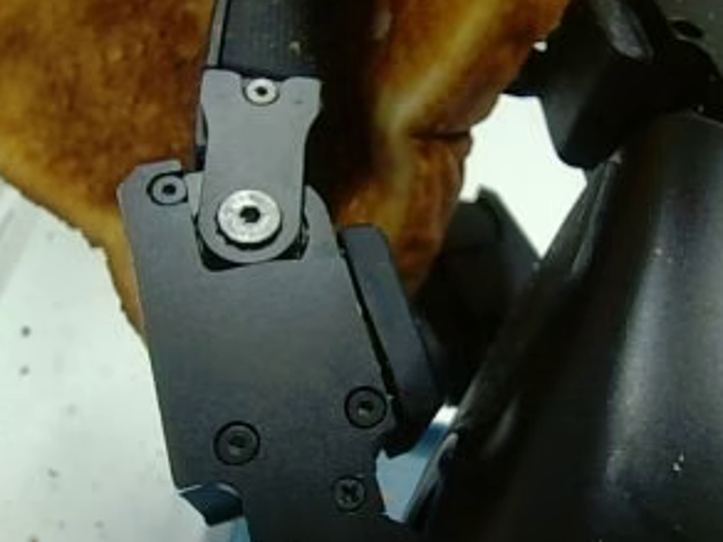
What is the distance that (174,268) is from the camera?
76mm

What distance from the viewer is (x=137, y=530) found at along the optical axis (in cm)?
21.3

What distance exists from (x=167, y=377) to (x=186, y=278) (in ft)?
0.033

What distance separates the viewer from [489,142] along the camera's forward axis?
0.381 meters

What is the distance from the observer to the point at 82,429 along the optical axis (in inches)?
8.86

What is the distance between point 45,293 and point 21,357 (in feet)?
0.078

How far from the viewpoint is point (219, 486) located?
69 mm

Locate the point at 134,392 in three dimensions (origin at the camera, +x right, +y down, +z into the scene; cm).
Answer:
(-7.0, 3.8, 23.6)

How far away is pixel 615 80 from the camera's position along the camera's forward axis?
0.092 meters

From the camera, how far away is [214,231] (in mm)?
77

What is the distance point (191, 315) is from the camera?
7.5 centimetres

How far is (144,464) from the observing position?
0.225m

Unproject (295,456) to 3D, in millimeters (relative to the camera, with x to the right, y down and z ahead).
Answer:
(-6, 17, 70)

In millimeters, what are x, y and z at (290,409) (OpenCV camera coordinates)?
(-7, 13, 71)

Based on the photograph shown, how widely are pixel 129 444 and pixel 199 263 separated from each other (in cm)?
16.8
